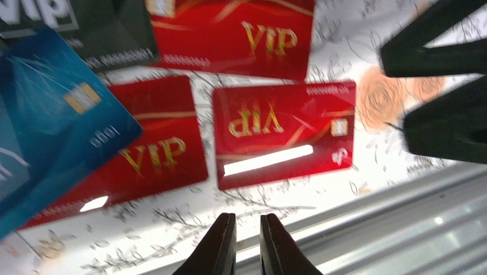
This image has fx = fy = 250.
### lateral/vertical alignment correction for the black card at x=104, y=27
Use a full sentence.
You point straight at the black card at x=104, y=27 after moving 5.9 centimeters left and 7.0 centimeters up.

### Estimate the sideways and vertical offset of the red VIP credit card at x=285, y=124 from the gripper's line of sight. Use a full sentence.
For the TCP to aim directly at the red VIP credit card at x=285, y=124, the required in-plane correction is 1.9 centimeters right and 2.1 centimeters up.

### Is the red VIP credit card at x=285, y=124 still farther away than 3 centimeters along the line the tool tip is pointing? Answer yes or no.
yes

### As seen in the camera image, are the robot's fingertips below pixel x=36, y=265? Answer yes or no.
No.

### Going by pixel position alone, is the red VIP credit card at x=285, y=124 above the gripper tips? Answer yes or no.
Yes.

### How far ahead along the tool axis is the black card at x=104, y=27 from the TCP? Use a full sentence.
In the gripper's forward direction, the gap from the tips to the black card at x=104, y=27 measures 3.7 centimeters.

